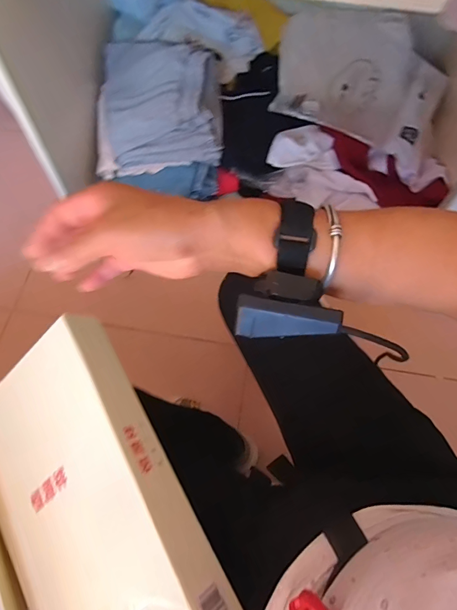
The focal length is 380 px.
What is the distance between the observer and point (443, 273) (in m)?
0.24

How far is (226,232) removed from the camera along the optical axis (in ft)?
0.83

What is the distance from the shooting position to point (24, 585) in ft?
1.39

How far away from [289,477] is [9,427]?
1.125ft

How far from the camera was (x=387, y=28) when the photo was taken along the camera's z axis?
0.83m

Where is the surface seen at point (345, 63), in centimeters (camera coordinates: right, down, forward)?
(26.6, -54.7, 86.1)

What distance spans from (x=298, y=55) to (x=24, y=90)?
59.1cm

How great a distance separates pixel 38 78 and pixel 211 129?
31.6 centimetres

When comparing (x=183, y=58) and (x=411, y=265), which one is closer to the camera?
(x=411, y=265)

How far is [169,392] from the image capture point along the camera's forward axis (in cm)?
84.3

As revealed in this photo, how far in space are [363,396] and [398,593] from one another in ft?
0.96

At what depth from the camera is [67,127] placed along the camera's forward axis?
72.2 cm

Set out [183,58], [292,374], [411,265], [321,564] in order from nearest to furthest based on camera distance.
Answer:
[411,265], [321,564], [292,374], [183,58]

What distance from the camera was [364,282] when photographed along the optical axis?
0.26 m

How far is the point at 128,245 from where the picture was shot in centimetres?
25.5

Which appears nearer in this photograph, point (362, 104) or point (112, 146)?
point (112, 146)

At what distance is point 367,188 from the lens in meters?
0.82

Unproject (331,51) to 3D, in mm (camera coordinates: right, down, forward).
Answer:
(232, -571, 854)

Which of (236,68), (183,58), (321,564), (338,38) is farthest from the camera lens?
(236,68)

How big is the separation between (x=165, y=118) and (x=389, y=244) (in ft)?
2.10

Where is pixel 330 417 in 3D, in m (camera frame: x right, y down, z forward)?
(0.128, 0.142, 0.477)

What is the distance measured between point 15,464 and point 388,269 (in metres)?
0.46

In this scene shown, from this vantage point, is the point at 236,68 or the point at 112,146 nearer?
the point at 112,146
